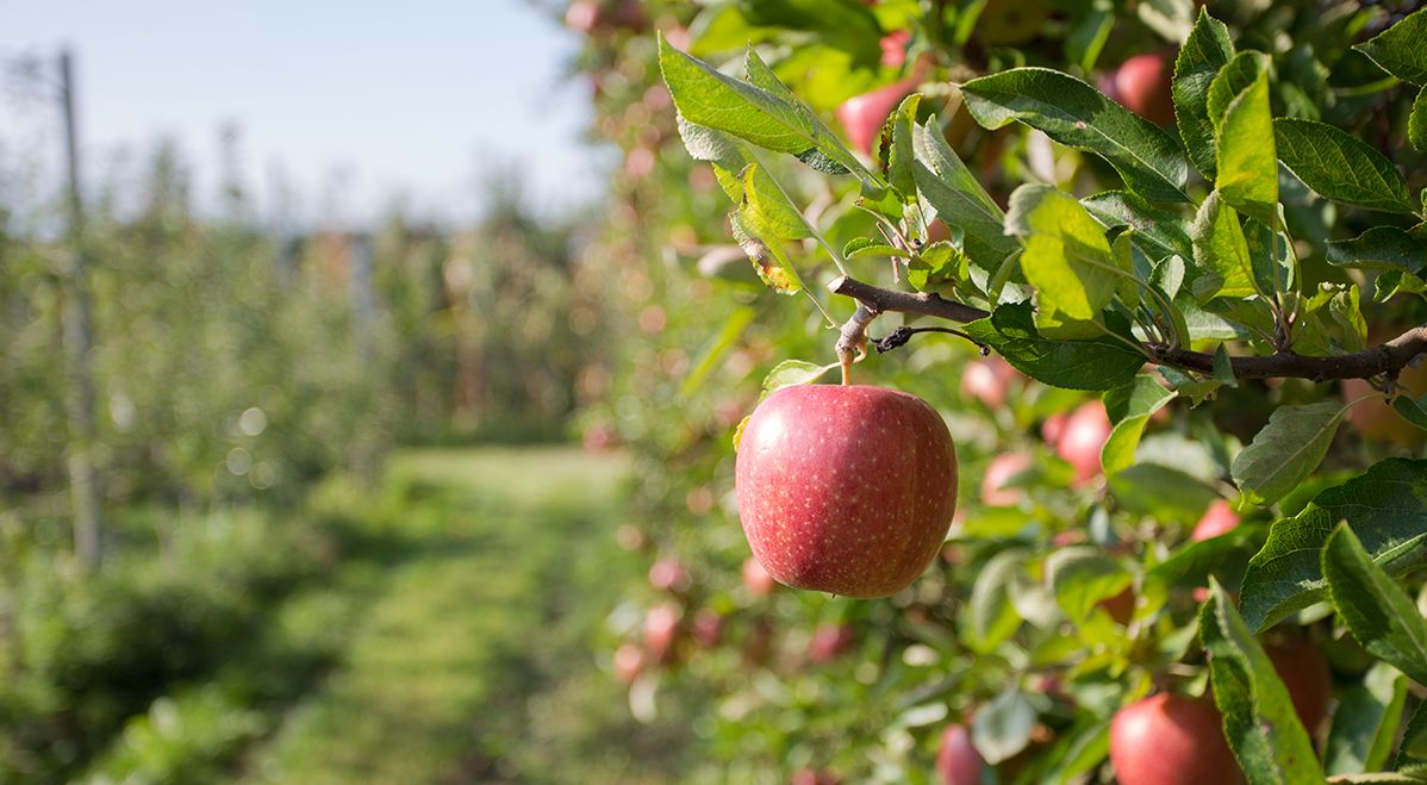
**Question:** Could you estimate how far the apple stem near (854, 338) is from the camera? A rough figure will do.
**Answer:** Roughly 49 cm from the viewpoint.

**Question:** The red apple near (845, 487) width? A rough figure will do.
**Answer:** It measures about 8 cm.

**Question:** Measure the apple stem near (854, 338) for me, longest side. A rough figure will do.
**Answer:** 3 cm or so.

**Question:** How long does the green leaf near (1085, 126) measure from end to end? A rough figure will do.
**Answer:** About 8 cm, I think.

